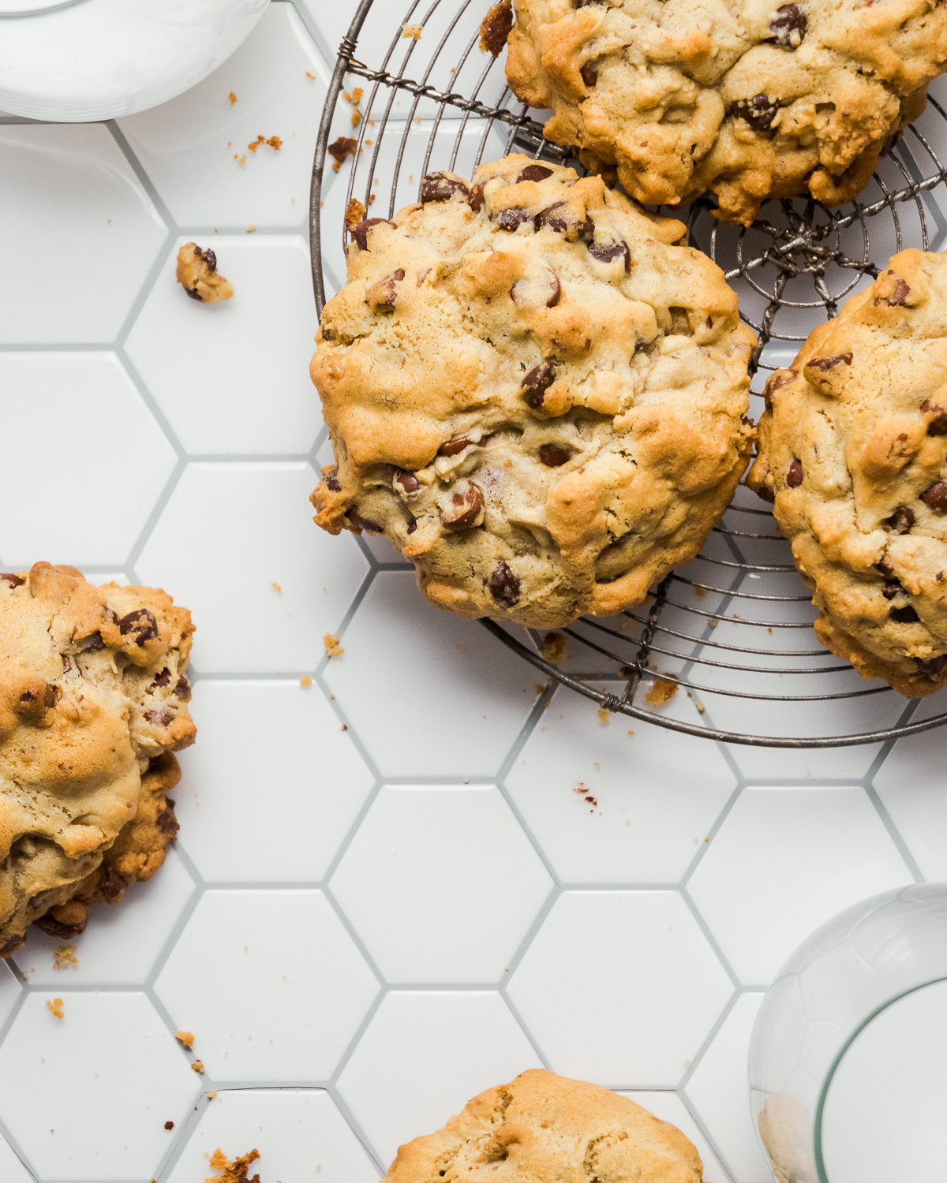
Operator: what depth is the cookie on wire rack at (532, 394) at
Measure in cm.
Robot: 34.6
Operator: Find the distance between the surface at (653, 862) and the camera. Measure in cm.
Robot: 41.2
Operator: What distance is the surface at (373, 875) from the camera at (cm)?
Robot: 41.6
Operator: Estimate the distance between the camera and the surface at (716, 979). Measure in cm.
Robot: 41.2
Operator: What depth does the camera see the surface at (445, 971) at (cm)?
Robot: 41.5
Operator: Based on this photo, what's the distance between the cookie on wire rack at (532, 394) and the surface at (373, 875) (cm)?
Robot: 14.6
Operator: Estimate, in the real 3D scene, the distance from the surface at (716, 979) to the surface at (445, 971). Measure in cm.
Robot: 7.3
